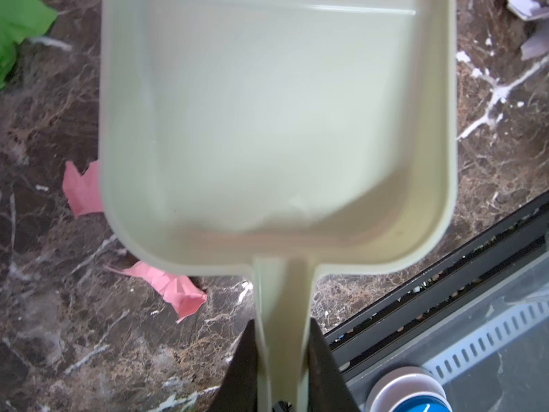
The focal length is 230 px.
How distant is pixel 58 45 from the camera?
0.604 feet

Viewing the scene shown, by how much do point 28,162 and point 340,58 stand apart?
25.3 cm

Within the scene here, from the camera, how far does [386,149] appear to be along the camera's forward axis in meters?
0.10

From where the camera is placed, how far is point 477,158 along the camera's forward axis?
223mm

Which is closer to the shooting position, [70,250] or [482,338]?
[70,250]

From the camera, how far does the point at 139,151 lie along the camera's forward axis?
0.302 feet

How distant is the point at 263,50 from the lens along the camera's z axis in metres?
0.10

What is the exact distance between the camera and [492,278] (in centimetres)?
24.6

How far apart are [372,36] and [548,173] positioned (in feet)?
0.93

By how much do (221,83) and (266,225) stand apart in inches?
2.30

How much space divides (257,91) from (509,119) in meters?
0.27

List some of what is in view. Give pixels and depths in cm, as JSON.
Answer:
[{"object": "pale green dustpan", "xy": [272, 124], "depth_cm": 9.7}]

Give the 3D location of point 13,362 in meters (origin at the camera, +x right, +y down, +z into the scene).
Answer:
(-0.238, 0.134, 0.224)

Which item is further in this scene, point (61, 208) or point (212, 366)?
point (212, 366)

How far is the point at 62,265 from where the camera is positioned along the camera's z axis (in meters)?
0.21

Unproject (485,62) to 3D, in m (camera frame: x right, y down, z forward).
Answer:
(0.201, -0.127, 0.208)

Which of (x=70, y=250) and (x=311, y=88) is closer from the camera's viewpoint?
(x=311, y=88)

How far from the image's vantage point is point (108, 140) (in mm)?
78
